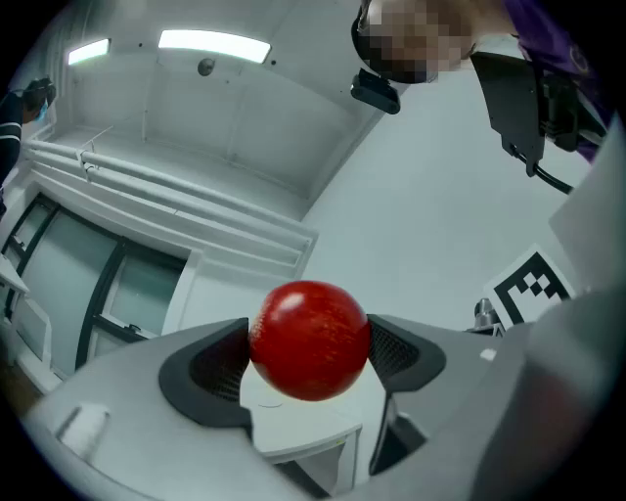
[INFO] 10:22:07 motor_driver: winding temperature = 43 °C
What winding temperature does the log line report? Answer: The log line reports a winding temperature of 43 °C.
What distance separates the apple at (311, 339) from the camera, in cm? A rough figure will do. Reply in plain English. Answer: Somewhere near 6 cm.
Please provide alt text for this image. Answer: A gripper holds a shiny red apple in a white-walled room with people nearby.
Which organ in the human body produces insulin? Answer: The pancreas
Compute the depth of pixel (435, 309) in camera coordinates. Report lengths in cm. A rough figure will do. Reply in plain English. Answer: It's roughly 35 cm from the lens.
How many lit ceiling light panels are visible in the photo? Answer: Two light panels
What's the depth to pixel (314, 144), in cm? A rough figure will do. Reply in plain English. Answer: 178 cm or so.
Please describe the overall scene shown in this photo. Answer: The photo is a wide-angle, tilted view of an indoor room with white walls, pipes along one wall, and dark-framed windows or doors. A round red fruit is held between two dark gripper pads in the foreground. Parts of people are visible near the upper edges, and a black-and-white square marker appears on the right.
